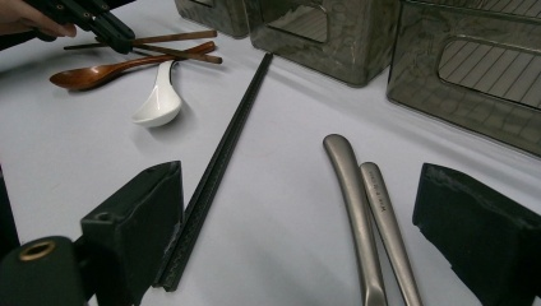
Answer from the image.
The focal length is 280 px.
Find the real distance, not the image one, between the surface at [419, 80] and the black chopsticks at pixel [220, 158]. [metres] Use a full sentence.
Between the surface at [419, 80] and the black chopsticks at pixel [220, 158], the distance is 0.151 m.

Compute the norm of the vector from the surface at [277, 36] to the surface at [448, 120]. [metres] Use a full sentence.
Taking depth into account, the surface at [277, 36] and the surface at [448, 120] are 0.169 m apart.

Which is nearer in depth, the surface at [429, 249] or the surface at [419, 80]? Use a full sentence.
Looking at the surface at [429, 249] and the surface at [419, 80], what sits nearer the lens is the surface at [429, 249].

Estimate how far from the lens the surface at [448, 120] is. [metres] Use a full sentence.
Seen from the camera, the surface at [448, 120] lies at a depth of 0.194 m.

